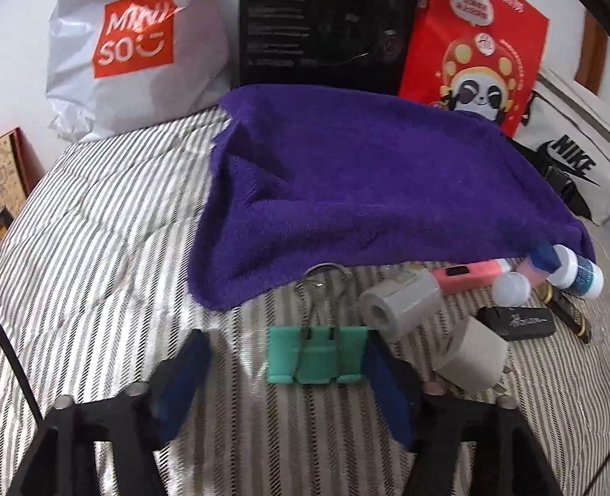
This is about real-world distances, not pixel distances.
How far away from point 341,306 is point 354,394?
0.148 ft

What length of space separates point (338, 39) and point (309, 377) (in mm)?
336

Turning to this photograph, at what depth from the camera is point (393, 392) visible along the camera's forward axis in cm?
7.7

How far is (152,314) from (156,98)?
230 mm

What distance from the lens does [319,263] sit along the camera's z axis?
143mm

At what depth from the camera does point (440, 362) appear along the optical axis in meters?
0.114

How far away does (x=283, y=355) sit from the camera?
105 millimetres

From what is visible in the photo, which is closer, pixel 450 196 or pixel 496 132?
pixel 450 196

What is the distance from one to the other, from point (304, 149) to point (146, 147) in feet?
0.515

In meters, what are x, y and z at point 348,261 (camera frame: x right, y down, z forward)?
(0.024, 0.007, 0.148)

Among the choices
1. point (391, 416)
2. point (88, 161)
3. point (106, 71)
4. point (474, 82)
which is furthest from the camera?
point (474, 82)

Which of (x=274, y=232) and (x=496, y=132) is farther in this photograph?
(x=496, y=132)

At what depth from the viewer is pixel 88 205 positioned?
0.168 metres

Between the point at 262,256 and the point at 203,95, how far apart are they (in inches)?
9.76

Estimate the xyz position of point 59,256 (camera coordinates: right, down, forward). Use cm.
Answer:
(-17.1, 0.3, 13.4)

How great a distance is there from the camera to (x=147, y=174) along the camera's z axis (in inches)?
7.71

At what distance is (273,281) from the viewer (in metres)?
0.136

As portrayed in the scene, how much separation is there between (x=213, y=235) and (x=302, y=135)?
0.515 feet

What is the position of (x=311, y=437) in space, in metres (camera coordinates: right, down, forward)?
(0.004, 0.077, 0.093)

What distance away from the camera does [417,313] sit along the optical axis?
11.3cm

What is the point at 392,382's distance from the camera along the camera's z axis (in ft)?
0.258

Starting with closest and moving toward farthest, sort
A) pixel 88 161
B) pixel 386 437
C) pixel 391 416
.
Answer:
pixel 391 416 → pixel 386 437 → pixel 88 161
